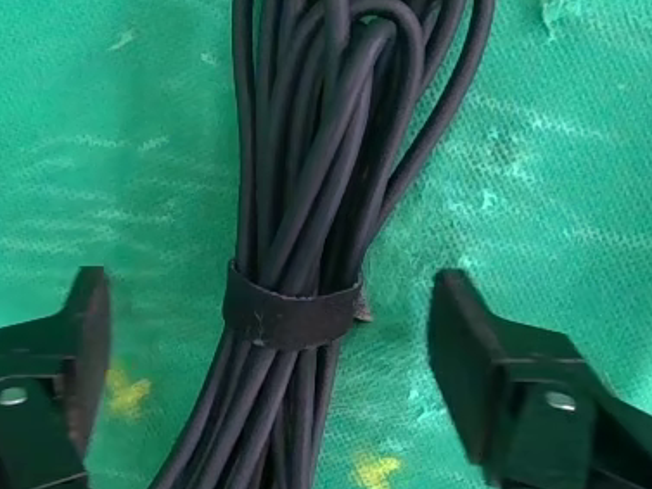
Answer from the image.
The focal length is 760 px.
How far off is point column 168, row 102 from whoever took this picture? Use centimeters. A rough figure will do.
17 cm
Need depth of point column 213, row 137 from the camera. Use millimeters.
171 mm
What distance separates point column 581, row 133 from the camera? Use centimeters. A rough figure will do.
18 cm
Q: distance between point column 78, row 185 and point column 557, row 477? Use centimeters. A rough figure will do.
12 cm
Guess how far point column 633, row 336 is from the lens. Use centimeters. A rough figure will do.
20 cm
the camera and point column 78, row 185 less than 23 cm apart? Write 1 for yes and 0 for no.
1
